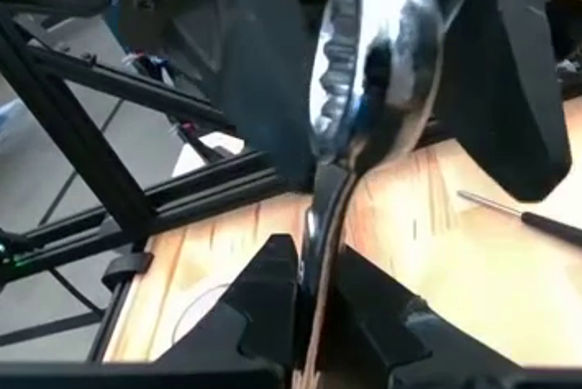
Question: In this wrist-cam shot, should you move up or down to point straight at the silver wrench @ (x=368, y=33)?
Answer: up

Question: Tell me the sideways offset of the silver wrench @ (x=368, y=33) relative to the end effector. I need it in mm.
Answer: right by 5 mm

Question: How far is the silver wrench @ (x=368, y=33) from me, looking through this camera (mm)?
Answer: 72 mm

